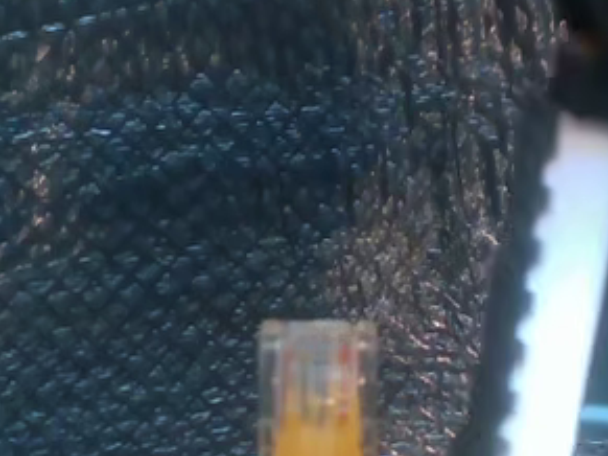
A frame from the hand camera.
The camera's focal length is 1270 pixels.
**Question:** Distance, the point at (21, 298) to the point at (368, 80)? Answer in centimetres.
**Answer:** The distance is about 14.3 centimetres.

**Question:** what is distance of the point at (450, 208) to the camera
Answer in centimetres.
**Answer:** Around 45.1 centimetres.

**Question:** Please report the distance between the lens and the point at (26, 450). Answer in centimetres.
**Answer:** Around 44.0 centimetres.

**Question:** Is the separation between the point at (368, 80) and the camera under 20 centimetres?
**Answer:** no

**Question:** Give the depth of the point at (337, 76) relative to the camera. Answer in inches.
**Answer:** Close to 17.8 inches.

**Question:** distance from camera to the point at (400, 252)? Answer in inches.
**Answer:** The depth is 17.7 inches.

